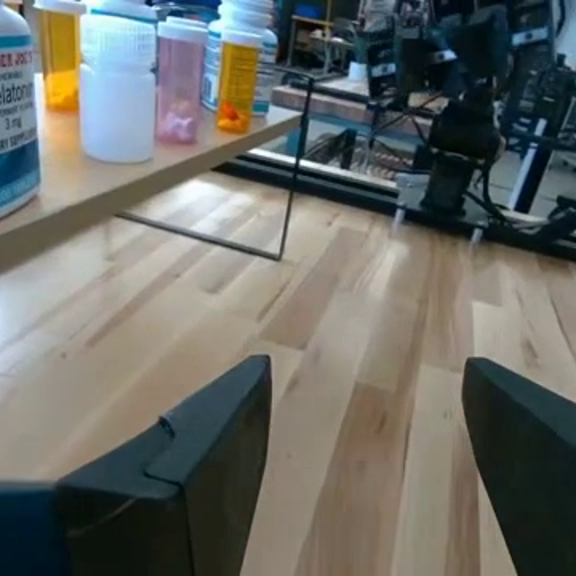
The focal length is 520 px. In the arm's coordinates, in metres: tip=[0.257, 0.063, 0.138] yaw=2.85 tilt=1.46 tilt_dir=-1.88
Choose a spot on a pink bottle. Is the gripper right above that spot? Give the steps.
Pink bottle: at (183, 37)
Spot straight below the gripper: below the image
Offset right in the image ~ -0.100 m
Offset up in the image ~ 0.218 m
Image right, in the arm's axes = (cos(yaw), sin(yaw)) = (cos(2.85), sin(2.85)) = (-0.958, 0.287)
Image up, in the arm's axes = (-sin(yaw), cos(yaw)) = (-0.287, -0.958)
Move = offset right * image right + offset up * image up = -0.100 * (-0.958, 0.287) + 0.218 * (-0.287, -0.958) = (0.033, -0.238) m
New position = tip + move = (0.257, 0.063) + (0.033, -0.238) = (0.290, -0.175) m
Length of the move = sqrt(0.033**2 + (-0.238)**2) = 0.240 m
Lined up (within 0.02 m)? 0.240 >= 0.02, so no
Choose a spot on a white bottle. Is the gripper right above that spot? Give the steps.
White bottle: at (119, 39)
Spot straight below the gripper: below the image
Offset right in the image ~ -0.113 m
Offset up in the image ~ 0.160 m
Image right, in the arm's axes = (cos(yaw), sin(yaw)) = (cos(2.85), sin(2.85)) = (-0.958, 0.287)
Image up, in the arm's axes = (-sin(yaw), cos(yaw)) = (-0.287, -0.958)
Move = offset right * image right + offset up * image up = -0.113 * (-0.958, 0.287) + 0.160 * (-0.287, -0.958) = (0.062, -0.186) m
New position = tip + move = (0.257, 0.063) + (0.062, -0.186) = (0.319, -0.123) m
Length of the move = sqrt(0.062**2 + (-0.186)**2) = 0.196 m
Lined up (within 0.02 m)? 0.196 >= 0.02, so no
